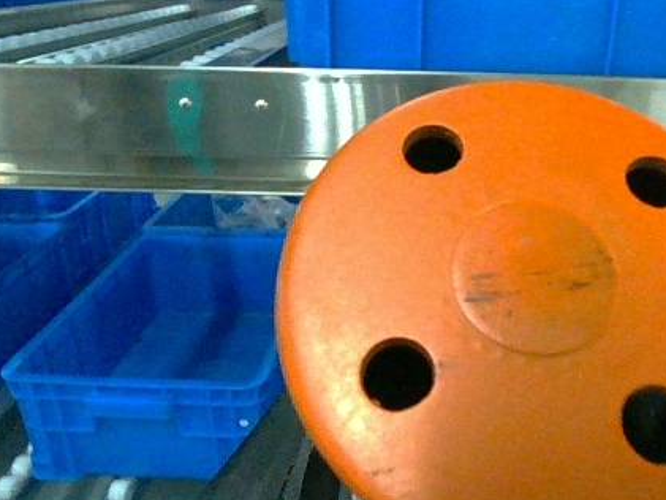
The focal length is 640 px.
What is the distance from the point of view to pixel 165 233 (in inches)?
46.07

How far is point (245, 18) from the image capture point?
1.210 m

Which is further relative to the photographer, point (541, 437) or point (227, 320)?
point (227, 320)

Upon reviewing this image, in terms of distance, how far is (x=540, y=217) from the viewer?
0.077m

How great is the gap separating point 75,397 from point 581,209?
819 mm

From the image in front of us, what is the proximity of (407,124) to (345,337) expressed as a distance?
0.028m

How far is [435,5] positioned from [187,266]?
0.844m

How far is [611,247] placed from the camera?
76 millimetres

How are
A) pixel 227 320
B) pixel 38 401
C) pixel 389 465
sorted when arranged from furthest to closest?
pixel 227 320
pixel 38 401
pixel 389 465

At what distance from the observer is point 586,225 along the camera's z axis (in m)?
0.077

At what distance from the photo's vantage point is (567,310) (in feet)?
0.245

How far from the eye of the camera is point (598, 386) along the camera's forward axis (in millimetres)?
72

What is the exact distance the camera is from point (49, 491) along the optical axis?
0.880 metres

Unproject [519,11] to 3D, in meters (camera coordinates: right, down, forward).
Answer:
(0.130, -0.167, 0.425)

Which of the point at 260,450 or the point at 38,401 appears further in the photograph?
the point at 38,401

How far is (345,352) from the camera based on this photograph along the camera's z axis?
0.248 ft

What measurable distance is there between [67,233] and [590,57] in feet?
3.423

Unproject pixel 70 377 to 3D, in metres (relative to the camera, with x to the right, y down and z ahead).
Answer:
(-0.307, 0.150, 0.798)

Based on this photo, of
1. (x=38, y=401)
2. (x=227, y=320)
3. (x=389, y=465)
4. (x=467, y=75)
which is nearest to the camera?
(x=389, y=465)

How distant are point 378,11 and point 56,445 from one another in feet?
2.252

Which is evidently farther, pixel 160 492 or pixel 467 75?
pixel 160 492

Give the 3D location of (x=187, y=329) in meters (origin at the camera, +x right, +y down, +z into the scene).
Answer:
(-0.254, 0.141, 1.173)
